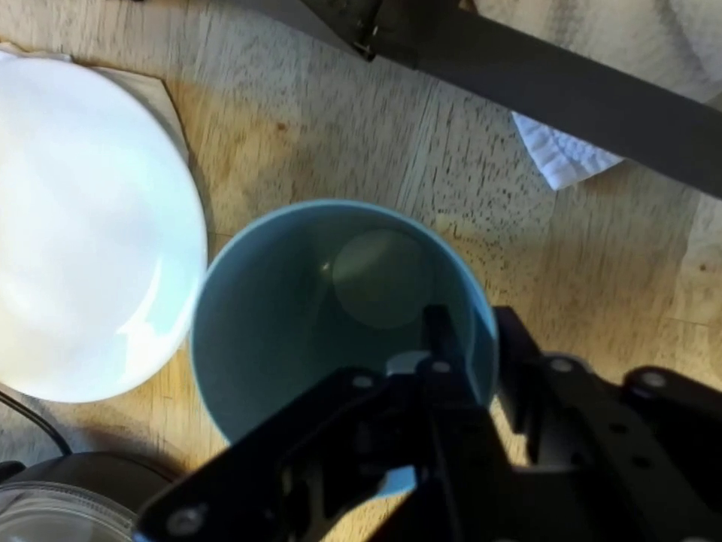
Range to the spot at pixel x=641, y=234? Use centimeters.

26.5 cm

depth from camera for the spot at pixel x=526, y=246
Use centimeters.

27.3 cm

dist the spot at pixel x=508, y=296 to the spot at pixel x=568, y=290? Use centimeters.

3.0 cm

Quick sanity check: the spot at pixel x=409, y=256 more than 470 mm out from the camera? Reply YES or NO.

NO

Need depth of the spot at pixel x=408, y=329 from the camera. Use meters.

0.276 m

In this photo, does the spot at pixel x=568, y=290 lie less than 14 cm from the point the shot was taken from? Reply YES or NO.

NO

